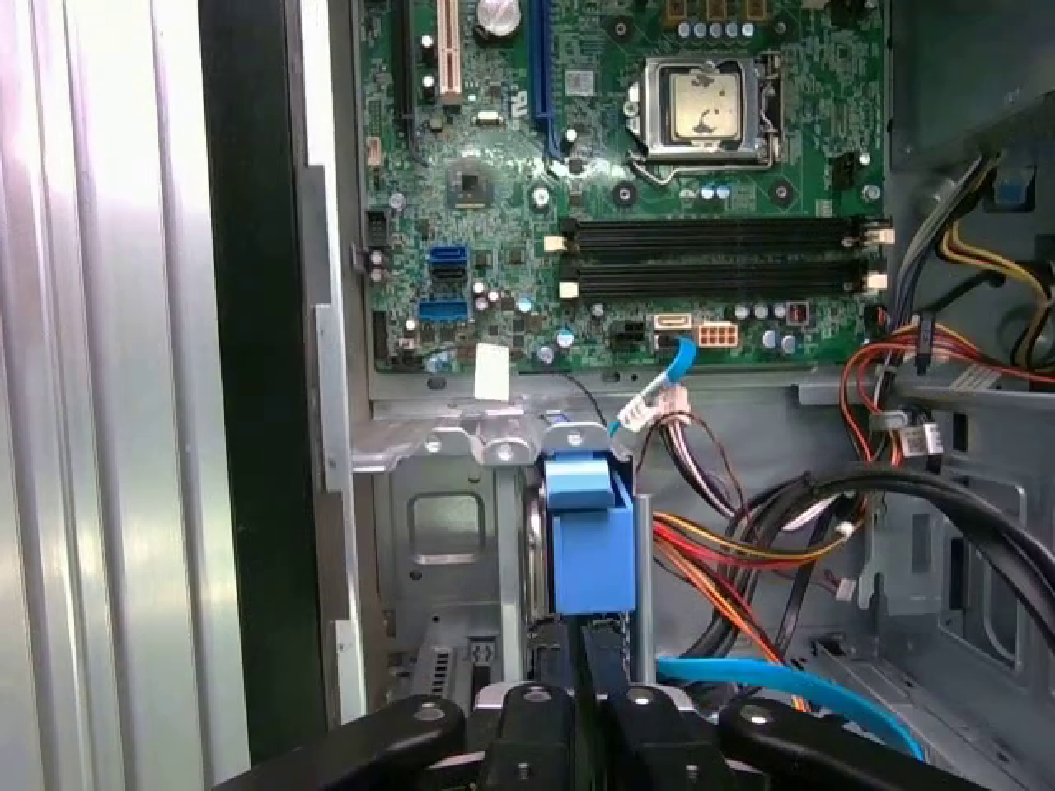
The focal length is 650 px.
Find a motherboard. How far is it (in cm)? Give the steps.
Location: (610, 180)
Endpoints: (367, 187), (882, 180)
Apparent size = sqrt((882 - 367)^2 + (187 - 180)^2) = 515 px
Real size ≈ 24.3 cm
Distance = focal length * real size / apparent size = 650 * 24.3 / 515 = 30.7 cm
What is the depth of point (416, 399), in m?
0.310
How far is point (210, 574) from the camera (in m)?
0.324
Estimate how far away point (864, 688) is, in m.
0.301
